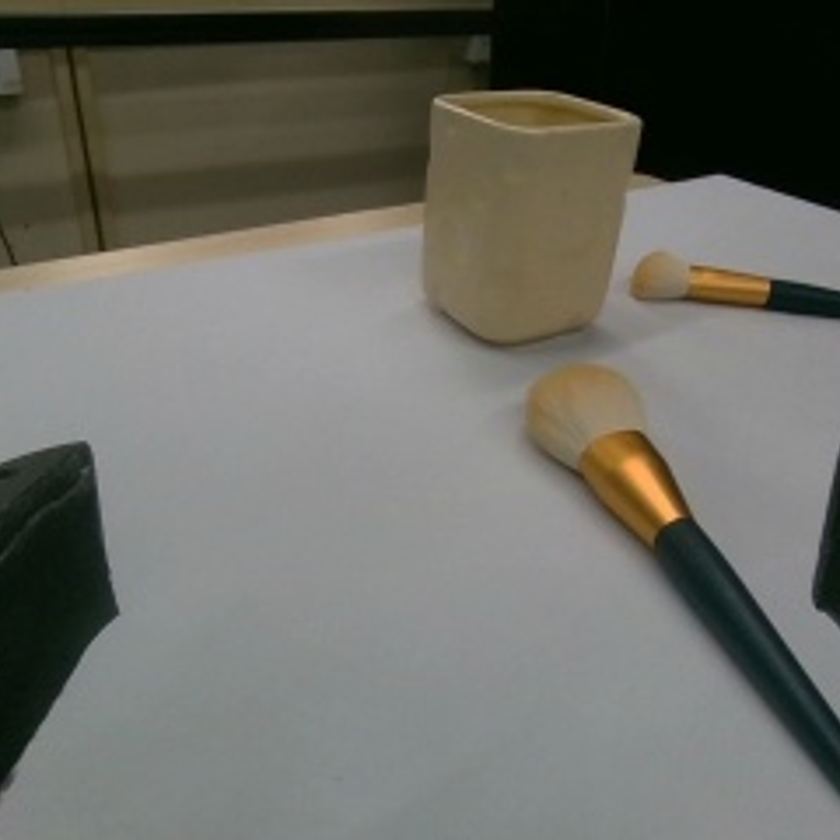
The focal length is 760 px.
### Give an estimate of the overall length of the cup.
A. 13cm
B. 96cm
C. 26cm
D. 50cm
A

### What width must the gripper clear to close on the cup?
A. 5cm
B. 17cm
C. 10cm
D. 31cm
C

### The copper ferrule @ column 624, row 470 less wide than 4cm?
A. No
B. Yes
B

